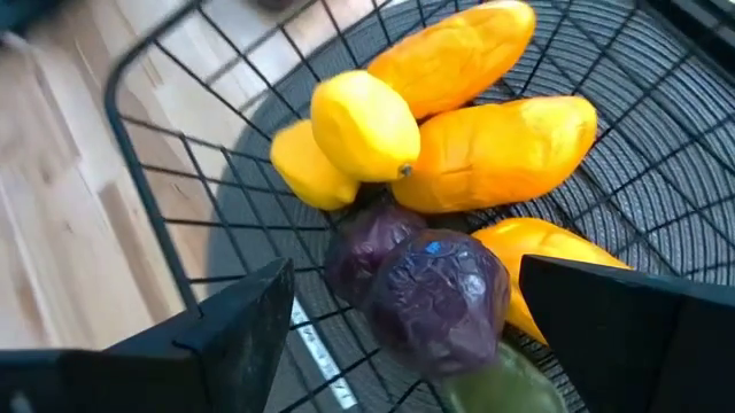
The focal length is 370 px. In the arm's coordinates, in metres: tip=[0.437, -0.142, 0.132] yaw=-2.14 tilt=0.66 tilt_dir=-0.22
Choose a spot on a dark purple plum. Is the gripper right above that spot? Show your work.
Dark purple plum: pixel (434, 310)
Going straight down, the gripper lands at: (427, 279)
Gap right in the picture ≈ 0.003 m
Gap up in the picture ≈ -0.011 m
Picture right, in the arm's axes = (cos(yaw), sin(yaw)) = (cos(-2.14), sin(-2.14)) = (-0.539, -0.842)
Picture up, in the arm's axes = (-sin(yaw), cos(yaw)) = (0.842, -0.539)
Move = gap right × picture right + gap up × picture up = 0.003 × (-0.539, -0.842) + (-0.011) × (0.842, -0.539) = (-0.011, 0.003) m
New position = tip + move = (0.437, -0.142) + (-0.011, 0.003) = (0.426, -0.139) m
Length of the move = √((-0.011)² + 0.003²) = 0.011 m
Lined up (within 0.02 m)? 0.011 < 0.02, so yes
